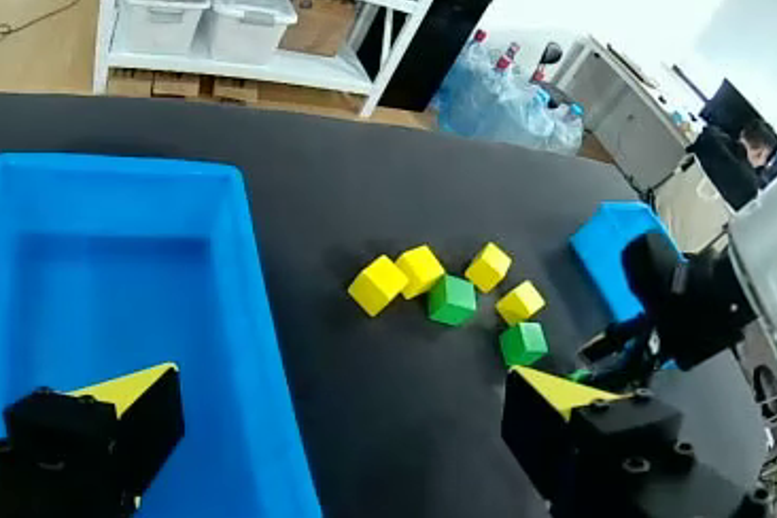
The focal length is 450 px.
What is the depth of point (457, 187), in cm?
51.2
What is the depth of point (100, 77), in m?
1.348
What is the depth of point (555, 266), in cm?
49.4
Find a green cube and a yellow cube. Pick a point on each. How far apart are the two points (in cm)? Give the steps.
Green cube: pixel (451, 296), depth ≈ 35.4 cm
Yellow cube: pixel (385, 279), depth ≈ 33.5 cm
Offset across the image ≈ 5.9 cm
Depth offset = 35.4 - 33.5 = 1.9 cm
Straight-line distance = √(offset across the image² + depth offset²) = √(5.9² + 1.9²) = 6.2 cm
